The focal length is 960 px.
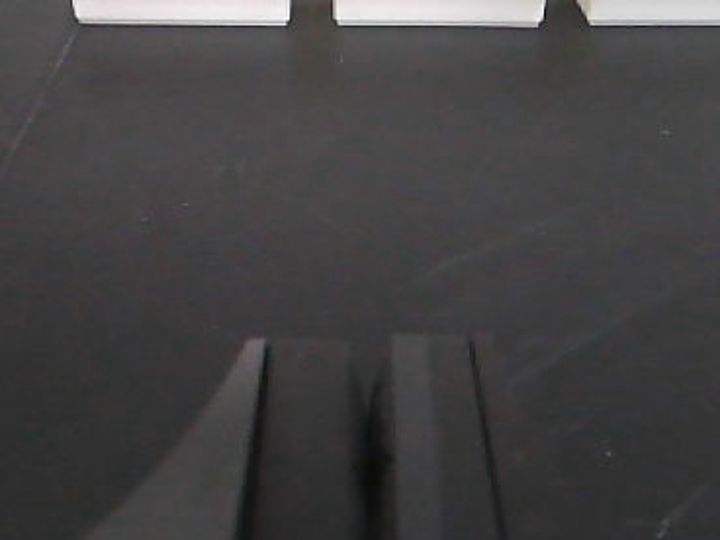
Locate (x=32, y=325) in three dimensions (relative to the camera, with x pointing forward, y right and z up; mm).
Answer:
(353, -118, -20)

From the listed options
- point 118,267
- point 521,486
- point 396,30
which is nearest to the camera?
point 521,486

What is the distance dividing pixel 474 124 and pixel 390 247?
117mm

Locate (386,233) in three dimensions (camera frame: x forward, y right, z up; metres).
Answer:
(0.404, 0.011, 0.015)

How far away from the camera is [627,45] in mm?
563

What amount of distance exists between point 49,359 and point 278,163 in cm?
15.2

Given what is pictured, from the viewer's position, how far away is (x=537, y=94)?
51.0 cm

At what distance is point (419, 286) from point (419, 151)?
0.105 meters

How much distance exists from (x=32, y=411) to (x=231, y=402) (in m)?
0.241

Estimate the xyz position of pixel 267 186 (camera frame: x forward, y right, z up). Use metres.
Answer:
(0.430, -0.042, 0.037)

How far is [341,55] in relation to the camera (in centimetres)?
54.5

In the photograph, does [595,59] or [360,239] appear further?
[595,59]

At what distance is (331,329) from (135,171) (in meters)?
0.142

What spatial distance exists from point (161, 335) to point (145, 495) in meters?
0.269

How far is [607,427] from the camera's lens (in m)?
0.318

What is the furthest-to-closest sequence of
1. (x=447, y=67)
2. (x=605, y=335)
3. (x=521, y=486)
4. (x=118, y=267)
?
(x=447, y=67)
(x=118, y=267)
(x=605, y=335)
(x=521, y=486)

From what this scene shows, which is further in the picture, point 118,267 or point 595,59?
point 595,59

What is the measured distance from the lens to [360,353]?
343 mm

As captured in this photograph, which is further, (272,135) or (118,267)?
(272,135)

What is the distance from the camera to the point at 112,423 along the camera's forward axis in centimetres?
31.6

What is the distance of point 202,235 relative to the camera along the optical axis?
0.400 meters

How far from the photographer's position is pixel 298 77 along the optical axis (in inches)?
20.48

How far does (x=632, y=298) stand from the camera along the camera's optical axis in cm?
37.3
